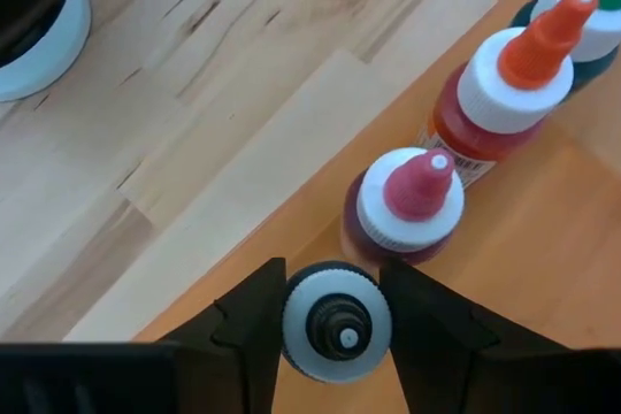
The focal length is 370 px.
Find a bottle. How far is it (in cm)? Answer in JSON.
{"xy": [507, 87], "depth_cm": 10.1}
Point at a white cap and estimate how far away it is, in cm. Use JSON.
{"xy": [612, 23], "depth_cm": 10.3}
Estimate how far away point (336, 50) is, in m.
0.219
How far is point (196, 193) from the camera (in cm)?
20.6
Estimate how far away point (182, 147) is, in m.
0.213
